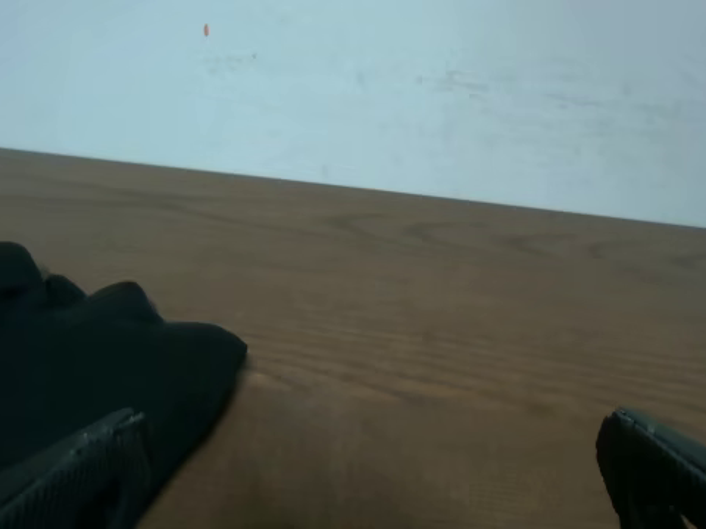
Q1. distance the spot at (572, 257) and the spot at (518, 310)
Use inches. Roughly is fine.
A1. A straight line from the spot at (572, 257) to the spot at (518, 310) would be 5 in long.

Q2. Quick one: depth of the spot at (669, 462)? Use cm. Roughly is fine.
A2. Along the camera's viewing axis, the spot at (669, 462) is 7 cm out.

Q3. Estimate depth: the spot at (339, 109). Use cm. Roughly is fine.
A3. The distance between the lens and the spot at (339, 109) is 57 cm.

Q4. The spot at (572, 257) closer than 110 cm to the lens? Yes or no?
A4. Yes

